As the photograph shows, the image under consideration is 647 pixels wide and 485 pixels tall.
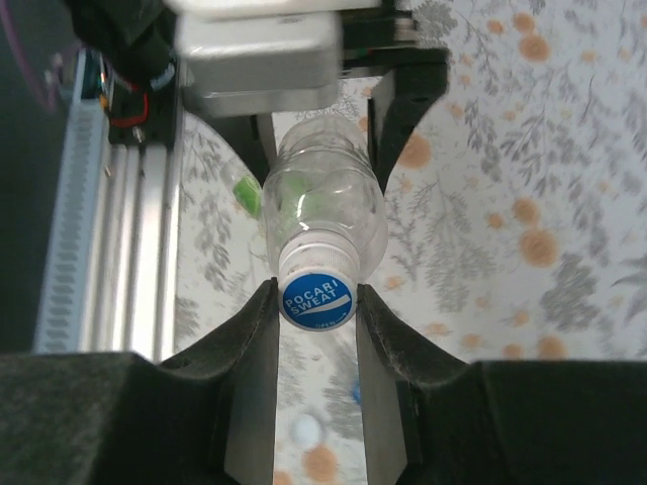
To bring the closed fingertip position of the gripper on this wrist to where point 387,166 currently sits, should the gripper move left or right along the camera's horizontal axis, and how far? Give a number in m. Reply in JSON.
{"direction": "right", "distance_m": 0.036}

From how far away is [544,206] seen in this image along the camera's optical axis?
1.427ft

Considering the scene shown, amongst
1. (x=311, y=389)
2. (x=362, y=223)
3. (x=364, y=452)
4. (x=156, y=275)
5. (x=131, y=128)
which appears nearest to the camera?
(x=364, y=452)

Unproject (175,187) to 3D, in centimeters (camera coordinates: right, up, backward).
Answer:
(-16.2, 5.8, -42.9)

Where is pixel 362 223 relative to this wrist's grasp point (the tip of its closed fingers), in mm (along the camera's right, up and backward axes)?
(18, 27, -24)

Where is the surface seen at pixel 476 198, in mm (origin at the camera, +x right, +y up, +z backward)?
(166, 47, -435)

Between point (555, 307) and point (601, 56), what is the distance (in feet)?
1.095

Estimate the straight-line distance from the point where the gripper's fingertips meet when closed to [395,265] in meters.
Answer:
0.273

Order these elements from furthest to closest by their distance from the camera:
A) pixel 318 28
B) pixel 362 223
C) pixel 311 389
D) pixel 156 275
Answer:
pixel 156 275 → pixel 311 389 → pixel 362 223 → pixel 318 28

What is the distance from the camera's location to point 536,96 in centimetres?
47.5

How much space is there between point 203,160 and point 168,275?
5.19 inches

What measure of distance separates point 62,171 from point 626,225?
0.619 m

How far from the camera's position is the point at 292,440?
8.7 cm

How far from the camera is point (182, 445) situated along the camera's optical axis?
31mm

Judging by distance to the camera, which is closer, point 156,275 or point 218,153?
point 156,275

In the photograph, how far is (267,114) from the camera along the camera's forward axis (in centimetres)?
21.8

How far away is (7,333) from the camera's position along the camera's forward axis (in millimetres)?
380

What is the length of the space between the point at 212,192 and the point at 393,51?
1.031 feet

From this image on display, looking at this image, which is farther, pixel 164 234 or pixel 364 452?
pixel 164 234

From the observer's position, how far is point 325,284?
0.443ft

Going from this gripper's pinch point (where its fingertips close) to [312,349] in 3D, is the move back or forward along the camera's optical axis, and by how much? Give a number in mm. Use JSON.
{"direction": "forward", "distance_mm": 235}

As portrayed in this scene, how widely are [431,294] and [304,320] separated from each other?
289 millimetres

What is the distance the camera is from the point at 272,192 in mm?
180

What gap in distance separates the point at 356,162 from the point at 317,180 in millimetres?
28

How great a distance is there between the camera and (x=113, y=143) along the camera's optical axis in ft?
1.423

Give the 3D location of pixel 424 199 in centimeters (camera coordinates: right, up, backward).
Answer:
(10.7, 4.5, -43.3)
